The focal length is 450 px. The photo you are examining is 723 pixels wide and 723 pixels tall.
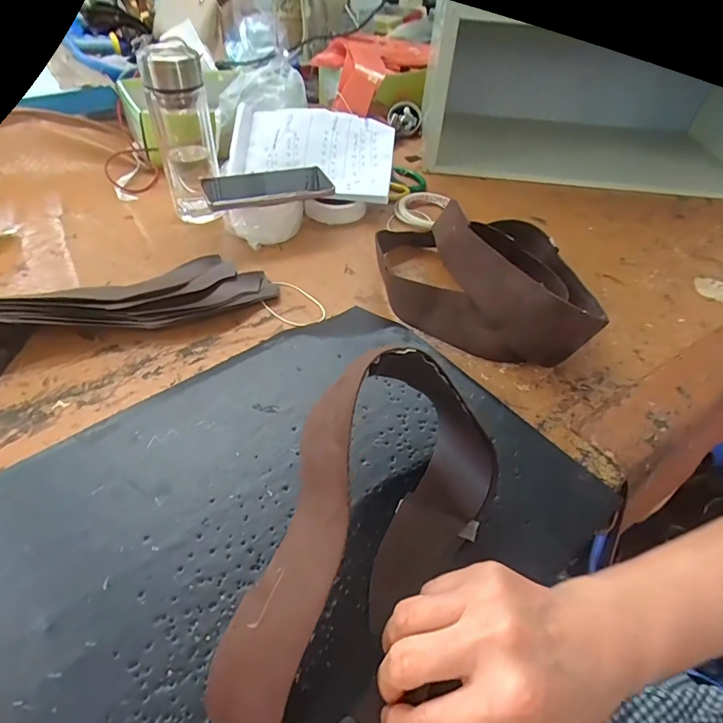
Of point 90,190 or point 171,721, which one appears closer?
point 171,721

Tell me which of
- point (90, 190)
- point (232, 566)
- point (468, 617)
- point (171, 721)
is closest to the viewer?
point (468, 617)

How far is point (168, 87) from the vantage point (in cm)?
51.8

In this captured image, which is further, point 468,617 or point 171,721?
point 171,721

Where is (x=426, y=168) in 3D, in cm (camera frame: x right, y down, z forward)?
(11.1, -32.9, 77.3)

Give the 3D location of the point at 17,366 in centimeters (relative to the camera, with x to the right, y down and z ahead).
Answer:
(-32.5, 0.5, 42.9)

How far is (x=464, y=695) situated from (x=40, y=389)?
1.369 ft

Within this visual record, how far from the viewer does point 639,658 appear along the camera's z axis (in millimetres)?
230

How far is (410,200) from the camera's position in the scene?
70.1 cm

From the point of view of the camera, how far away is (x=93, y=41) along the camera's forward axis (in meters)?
1.163

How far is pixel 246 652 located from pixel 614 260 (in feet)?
2.102

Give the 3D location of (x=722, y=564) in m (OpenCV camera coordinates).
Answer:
(0.217, 0.122, 0.274)

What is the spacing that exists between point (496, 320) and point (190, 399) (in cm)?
29.4

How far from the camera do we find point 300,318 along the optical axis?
19.85 inches

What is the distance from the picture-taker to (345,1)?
1.226 metres

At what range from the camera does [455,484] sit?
328 mm

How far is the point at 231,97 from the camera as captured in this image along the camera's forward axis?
706mm

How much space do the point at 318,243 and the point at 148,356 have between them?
268 millimetres

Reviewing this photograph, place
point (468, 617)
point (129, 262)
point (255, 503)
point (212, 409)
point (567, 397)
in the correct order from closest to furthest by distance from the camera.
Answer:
point (468, 617), point (255, 503), point (212, 409), point (567, 397), point (129, 262)

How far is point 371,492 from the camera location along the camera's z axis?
1.123ft

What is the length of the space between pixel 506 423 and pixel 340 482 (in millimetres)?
197

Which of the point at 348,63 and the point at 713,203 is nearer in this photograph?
the point at 713,203

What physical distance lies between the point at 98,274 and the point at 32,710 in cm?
43.5
